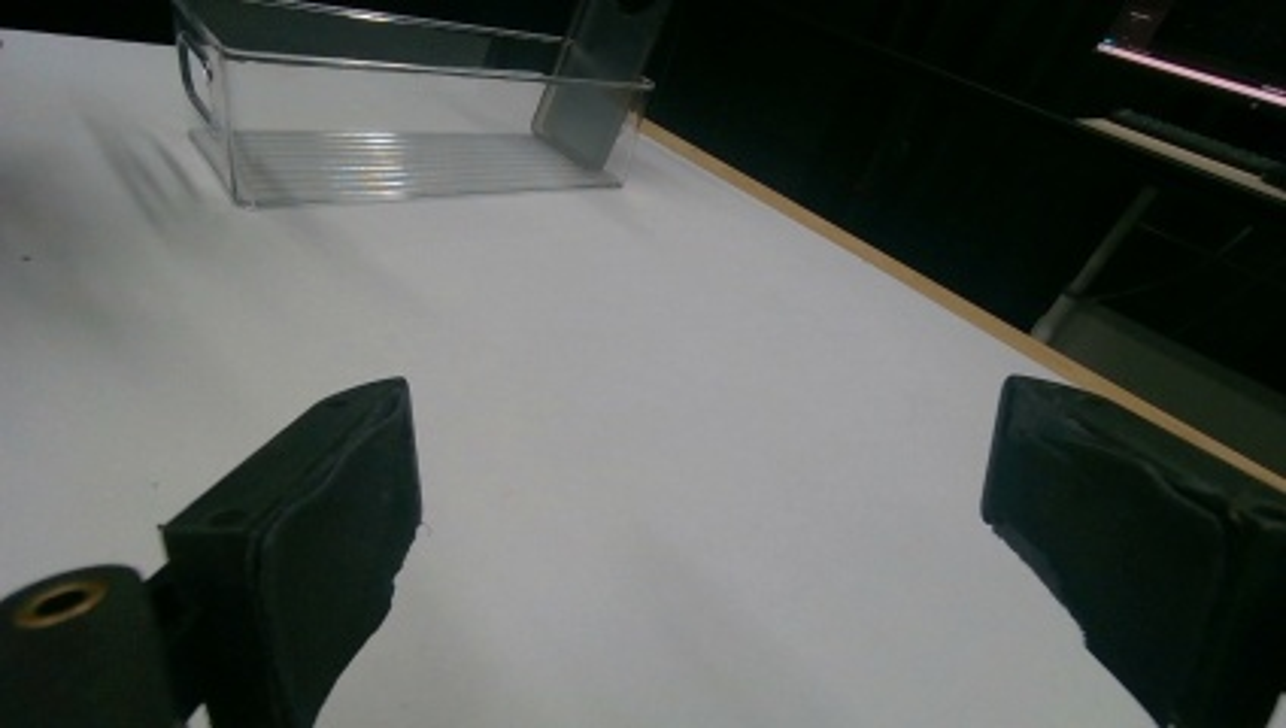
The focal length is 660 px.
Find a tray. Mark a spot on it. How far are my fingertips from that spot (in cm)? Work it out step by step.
Where the fingertips would meet: pixel (693, 414), depth ≈ 11.2 cm
Tray: pixel (392, 122), depth ≈ 34.5 cm
Forward = object depth - fingertip depth = 34.5 - 11.2 = 23.3 cm
Right of the fingertips ≈ -13.9 cm
Down from the fingertips ≈ -13.6 cm
Distance = sqrt(forward^2 + right^2 + down^2) = sqrt(23.3^2 + (-13.9)^2 + (-13.6)^2) = 30.3 cm
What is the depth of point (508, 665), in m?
0.172
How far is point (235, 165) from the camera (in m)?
0.307
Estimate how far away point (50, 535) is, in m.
0.167
